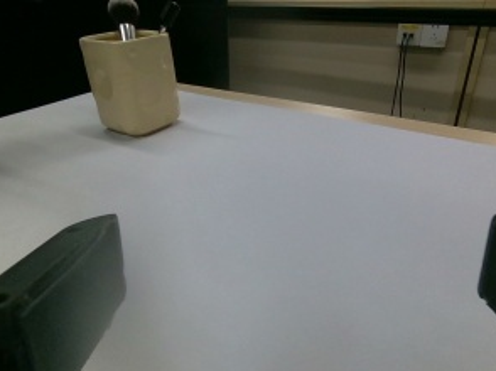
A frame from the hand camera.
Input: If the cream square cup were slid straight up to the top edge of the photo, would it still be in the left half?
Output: Yes.
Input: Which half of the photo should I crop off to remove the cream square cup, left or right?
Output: Left.
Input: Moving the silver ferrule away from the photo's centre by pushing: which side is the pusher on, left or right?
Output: Right.
